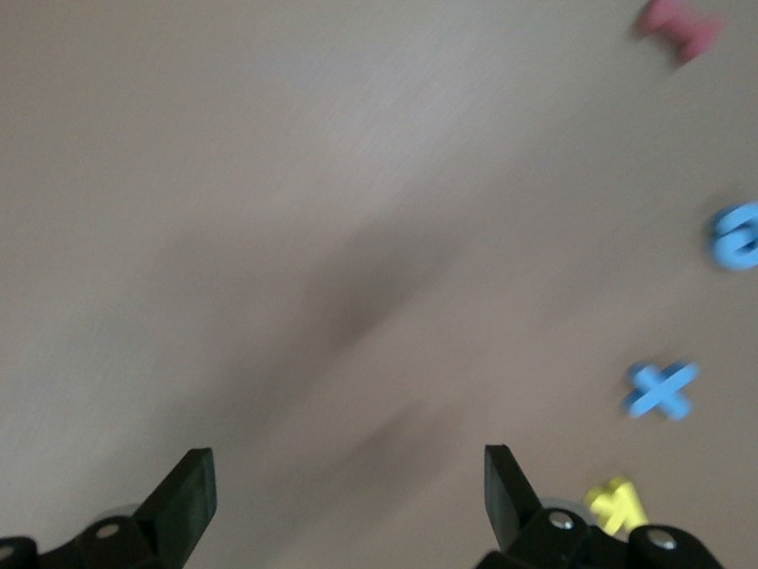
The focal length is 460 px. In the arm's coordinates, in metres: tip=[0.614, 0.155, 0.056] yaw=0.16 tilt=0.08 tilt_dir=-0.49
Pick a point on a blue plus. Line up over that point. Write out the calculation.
Blue plus: pixel (661, 389)
Where the gripper would land: (350, 388)
Error right in the picture ≈ 0.158 m
Error up in the picture ≈ -0.005 m
Picture right, in the arm's axes = (cos(yaw), sin(yaw)) = (cos(0.16), sin(0.16)) = (0.987, 0.159)
Picture up, in the arm's axes = (-sin(yaw), cos(yaw)) = (-0.159, 0.987)
Move = error right × picture right + error up × picture up = 0.158 × (0.987, 0.159) + (-0.005) × (-0.159, 0.987) = (0.157, 0.020) m
Target = tip + move = (0.614, 0.155) + (0.157, 0.020) = (0.771, 0.175) m
Length of the move = √(0.157² + 0.020²) = 0.158 m
Lined up before the move (within 0.02 m)? 0.158 ≥ 0.02, so no
